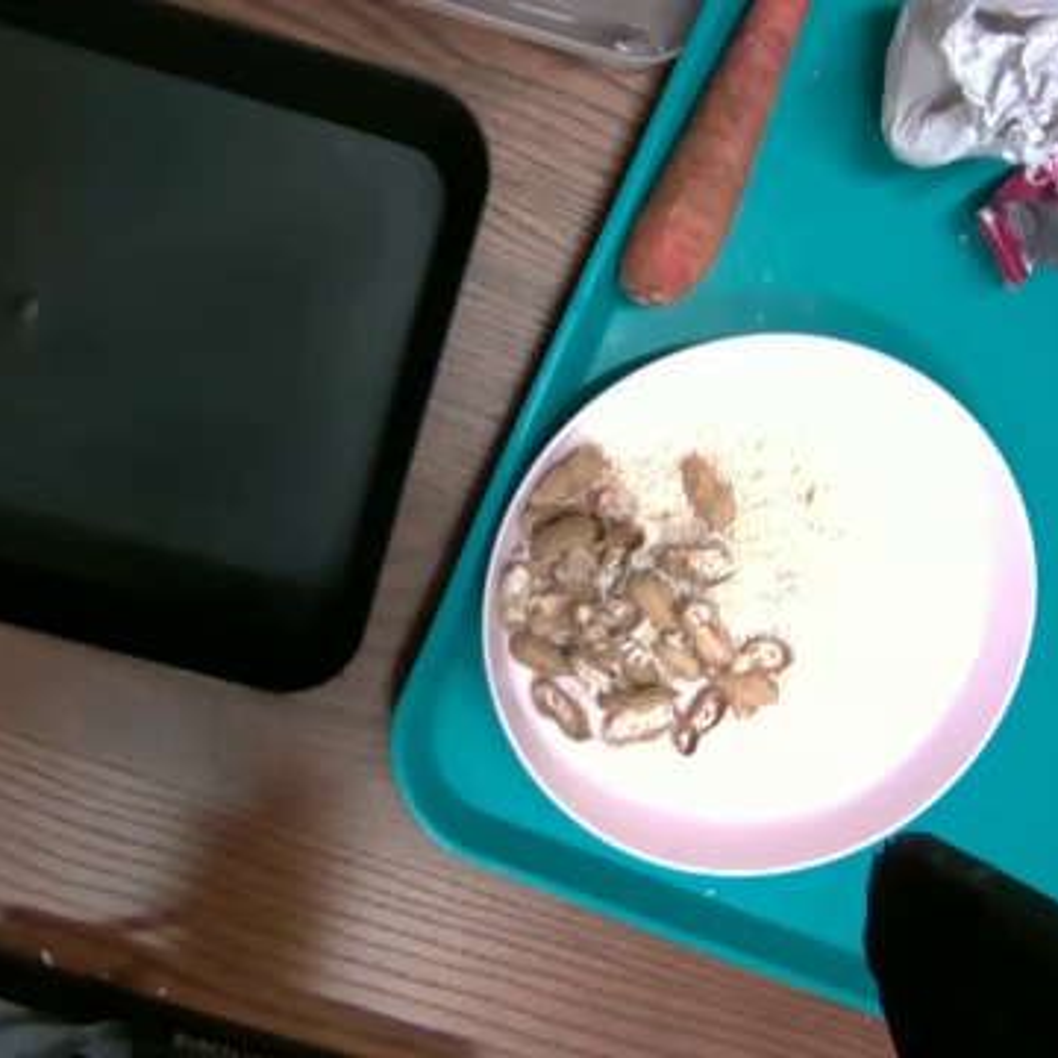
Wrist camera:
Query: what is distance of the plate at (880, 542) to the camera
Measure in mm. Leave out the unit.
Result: 328
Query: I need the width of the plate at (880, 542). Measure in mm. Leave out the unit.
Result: 188
